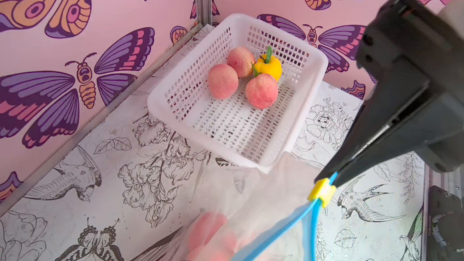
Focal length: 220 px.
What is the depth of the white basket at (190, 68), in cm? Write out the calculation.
Physical span ≈ 26.5 cm
Edges: (182, 59), (303, 120)
Span in pixels = √((303 - 182)² + (120 - 59)²) = 136 px
Depth = focal length · physical span / span in pixels = 220 · 26.5 / 136 = 42.9 cm
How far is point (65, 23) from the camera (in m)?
0.362
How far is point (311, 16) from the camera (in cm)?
57.8
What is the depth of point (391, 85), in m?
0.123
